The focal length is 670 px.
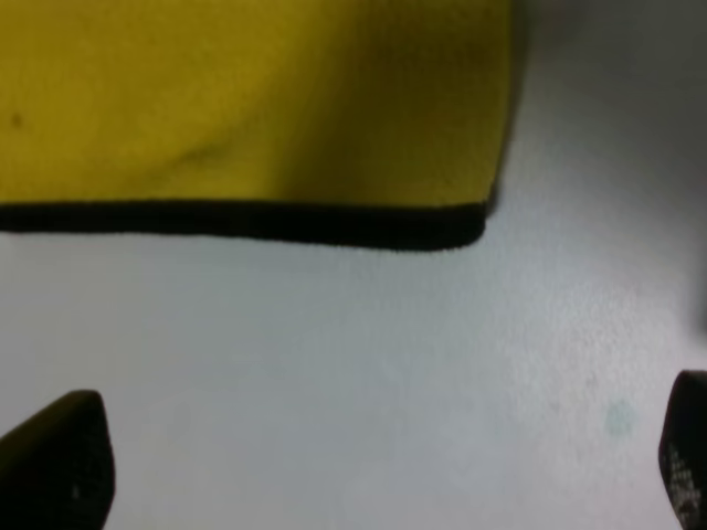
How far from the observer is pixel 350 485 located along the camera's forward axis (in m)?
0.212

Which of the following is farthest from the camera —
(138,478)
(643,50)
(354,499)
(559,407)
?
(138,478)

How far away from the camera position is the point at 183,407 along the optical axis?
238 millimetres

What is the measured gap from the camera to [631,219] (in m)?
0.150

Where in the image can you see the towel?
[255, 99]

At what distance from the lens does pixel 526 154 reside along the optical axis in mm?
157

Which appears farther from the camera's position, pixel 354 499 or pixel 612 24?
pixel 354 499

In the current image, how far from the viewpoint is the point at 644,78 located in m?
0.141

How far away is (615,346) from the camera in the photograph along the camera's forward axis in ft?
0.525

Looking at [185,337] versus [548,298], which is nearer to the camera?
[548,298]

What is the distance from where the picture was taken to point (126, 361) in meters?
0.246

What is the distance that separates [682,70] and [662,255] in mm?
39

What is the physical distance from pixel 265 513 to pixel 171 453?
4.3 centimetres

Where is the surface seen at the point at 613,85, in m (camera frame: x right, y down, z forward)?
(0.056, -0.038, 0.144)

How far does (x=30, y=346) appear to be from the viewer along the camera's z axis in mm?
270

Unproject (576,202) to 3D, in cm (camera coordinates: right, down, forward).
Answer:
(5.1, -1.4, 15.5)

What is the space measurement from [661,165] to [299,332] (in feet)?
0.360

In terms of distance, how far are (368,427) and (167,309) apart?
3.13 inches
